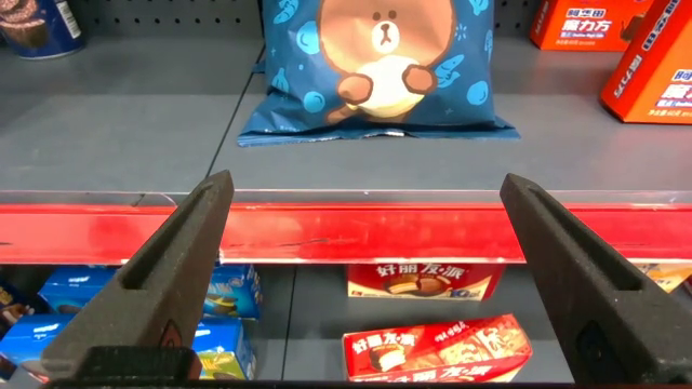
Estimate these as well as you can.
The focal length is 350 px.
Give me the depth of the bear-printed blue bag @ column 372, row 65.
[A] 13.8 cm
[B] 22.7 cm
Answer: [B] 22.7 cm
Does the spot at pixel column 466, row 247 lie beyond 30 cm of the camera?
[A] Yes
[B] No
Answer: [B] No
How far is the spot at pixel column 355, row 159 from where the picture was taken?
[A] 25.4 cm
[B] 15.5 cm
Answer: [A] 25.4 cm
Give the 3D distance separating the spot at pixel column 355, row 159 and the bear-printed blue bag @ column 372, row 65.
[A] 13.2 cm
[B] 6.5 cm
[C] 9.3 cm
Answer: [B] 6.5 cm
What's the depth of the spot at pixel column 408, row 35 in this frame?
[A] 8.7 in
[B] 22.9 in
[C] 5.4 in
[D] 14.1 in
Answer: [A] 8.7 in
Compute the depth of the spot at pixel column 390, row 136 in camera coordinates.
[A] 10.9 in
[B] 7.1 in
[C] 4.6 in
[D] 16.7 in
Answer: [A] 10.9 in
